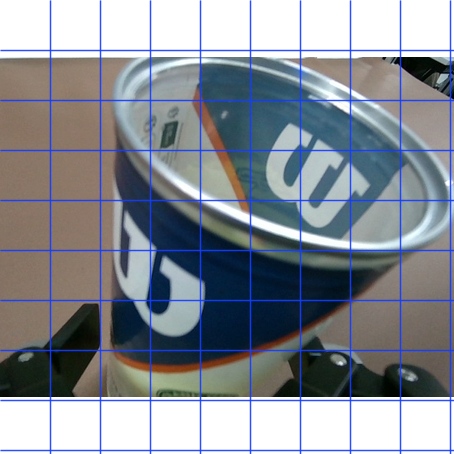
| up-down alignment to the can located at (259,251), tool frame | 2.4 inches up. |
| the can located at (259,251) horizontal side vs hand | Right. |
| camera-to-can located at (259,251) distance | 2.5 inches. |
